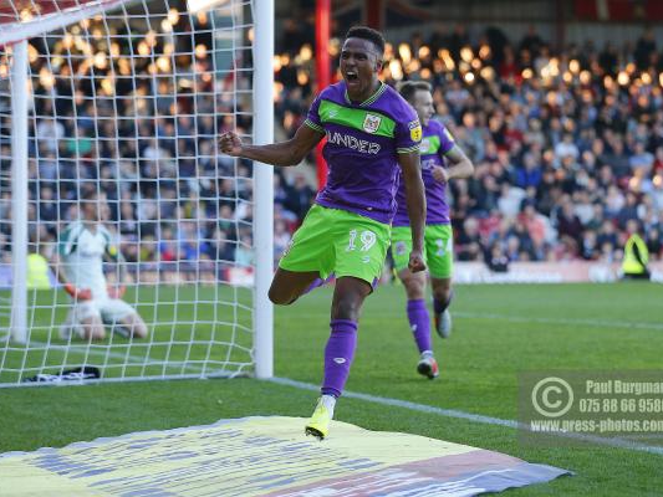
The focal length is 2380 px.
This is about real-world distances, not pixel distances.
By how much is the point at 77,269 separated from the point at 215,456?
14704mm

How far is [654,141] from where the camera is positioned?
194 feet

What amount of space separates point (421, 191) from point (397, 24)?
2150 inches

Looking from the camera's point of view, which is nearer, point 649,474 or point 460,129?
point 649,474

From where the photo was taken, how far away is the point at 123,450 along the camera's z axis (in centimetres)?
1187

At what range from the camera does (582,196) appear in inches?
2108

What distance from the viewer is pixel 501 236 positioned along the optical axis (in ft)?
163

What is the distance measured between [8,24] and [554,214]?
37.3m

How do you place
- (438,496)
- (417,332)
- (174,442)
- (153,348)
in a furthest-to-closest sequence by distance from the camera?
1. (153,348)
2. (417,332)
3. (174,442)
4. (438,496)

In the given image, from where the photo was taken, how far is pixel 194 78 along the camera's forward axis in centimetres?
1864

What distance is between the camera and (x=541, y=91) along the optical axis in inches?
2418

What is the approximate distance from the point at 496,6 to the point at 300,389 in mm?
54958

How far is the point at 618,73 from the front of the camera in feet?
214

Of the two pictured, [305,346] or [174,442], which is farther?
[305,346]

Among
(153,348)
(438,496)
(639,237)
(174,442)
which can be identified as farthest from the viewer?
(639,237)

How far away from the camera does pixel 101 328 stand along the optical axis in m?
24.9

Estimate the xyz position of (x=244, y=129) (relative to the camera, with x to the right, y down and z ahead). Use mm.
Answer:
(-1819, -2482, 49653)

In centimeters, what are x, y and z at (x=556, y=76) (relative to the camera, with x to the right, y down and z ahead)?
(597, -457, 6295)

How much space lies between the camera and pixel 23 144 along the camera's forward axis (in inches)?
899

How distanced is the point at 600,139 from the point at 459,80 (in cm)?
406

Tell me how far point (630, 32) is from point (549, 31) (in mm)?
2903

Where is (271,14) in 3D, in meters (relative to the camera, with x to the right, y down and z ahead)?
(-0.44, -1.74, 17.60)

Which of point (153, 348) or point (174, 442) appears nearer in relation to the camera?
point (174, 442)
